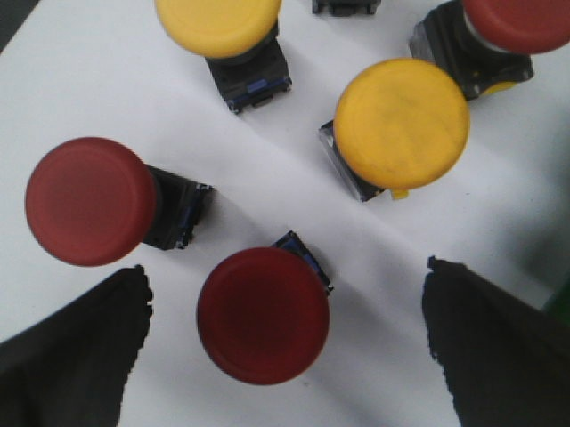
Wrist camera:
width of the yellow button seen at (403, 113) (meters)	0.04
